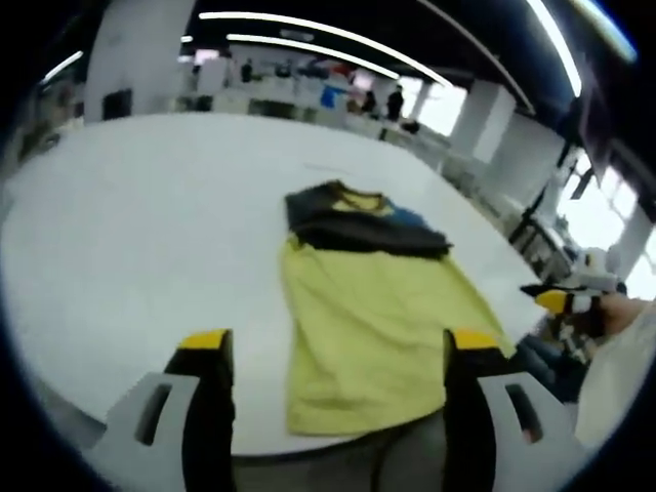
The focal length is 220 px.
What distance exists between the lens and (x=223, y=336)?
3.66 inches

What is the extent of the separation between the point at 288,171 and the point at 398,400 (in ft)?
1.629

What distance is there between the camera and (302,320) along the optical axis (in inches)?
8.37

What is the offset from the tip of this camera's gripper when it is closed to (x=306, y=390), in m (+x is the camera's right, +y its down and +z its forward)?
(-0.024, 0.085, 0.038)

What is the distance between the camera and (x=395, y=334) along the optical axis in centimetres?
23.5

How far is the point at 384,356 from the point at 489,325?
0.218m

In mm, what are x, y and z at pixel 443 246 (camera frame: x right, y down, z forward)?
(207, 12, 388)

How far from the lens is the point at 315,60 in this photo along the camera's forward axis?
5090 mm

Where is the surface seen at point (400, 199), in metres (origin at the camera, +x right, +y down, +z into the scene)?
(0.174, -0.112, 0.572)

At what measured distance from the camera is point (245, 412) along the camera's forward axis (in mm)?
130

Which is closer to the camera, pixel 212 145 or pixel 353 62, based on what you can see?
pixel 212 145

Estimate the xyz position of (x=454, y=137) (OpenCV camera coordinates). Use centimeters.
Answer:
(255.6, -221.9, 385.3)

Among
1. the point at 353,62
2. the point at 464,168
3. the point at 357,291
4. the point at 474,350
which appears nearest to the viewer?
the point at 474,350

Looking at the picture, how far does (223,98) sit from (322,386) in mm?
2449

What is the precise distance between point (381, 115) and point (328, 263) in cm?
278.6

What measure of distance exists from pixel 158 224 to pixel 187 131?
0.537 metres

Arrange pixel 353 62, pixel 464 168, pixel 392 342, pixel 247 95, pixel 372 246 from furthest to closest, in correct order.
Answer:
pixel 353 62 → pixel 464 168 → pixel 247 95 → pixel 372 246 → pixel 392 342

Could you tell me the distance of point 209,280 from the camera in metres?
0.222

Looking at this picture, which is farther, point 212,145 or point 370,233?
point 212,145

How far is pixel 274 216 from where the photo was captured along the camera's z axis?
352 millimetres

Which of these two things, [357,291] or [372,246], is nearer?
[357,291]

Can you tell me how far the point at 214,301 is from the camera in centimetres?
20.5

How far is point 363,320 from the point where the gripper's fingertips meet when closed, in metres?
0.128

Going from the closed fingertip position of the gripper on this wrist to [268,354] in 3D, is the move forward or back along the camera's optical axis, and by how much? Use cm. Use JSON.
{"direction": "forward", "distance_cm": 5.9}

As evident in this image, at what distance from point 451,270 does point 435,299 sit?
4.04 inches

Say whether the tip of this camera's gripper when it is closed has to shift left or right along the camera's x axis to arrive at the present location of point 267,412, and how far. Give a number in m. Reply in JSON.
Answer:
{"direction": "left", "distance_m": 0.058}

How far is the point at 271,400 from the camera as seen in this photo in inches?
5.83
